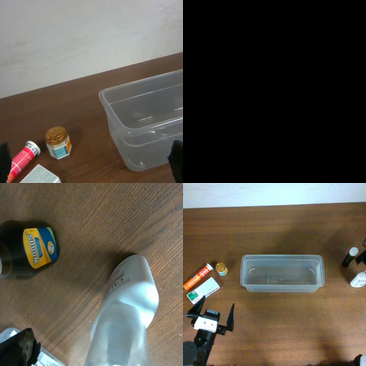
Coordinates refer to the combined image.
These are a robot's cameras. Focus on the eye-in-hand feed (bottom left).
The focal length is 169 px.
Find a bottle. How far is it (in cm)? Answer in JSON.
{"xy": [123, 318], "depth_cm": 9.6}
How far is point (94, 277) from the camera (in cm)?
20.5
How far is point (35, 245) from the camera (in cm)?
15.0
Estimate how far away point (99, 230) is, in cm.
18.6
